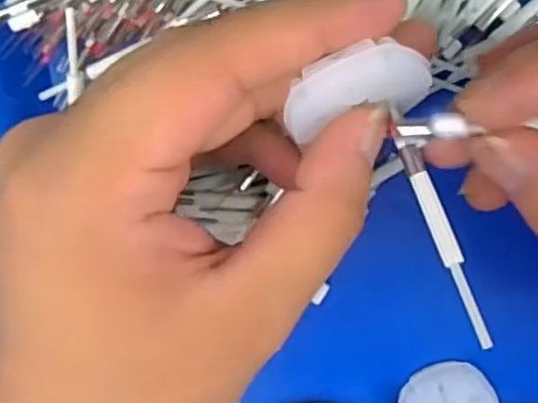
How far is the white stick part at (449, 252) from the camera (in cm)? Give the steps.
Endpoints: (403, 127), (482, 349)
Real span ≈ 5.8 cm
Span in pixels = √((482 − 403)² + (349 − 127)²) = 236 px
Focal length ≈ 710 px
Distance from the camera = focal length × real span ÷ span in pixels = 710 × 5.8 ÷ 236 = 17.4 cm
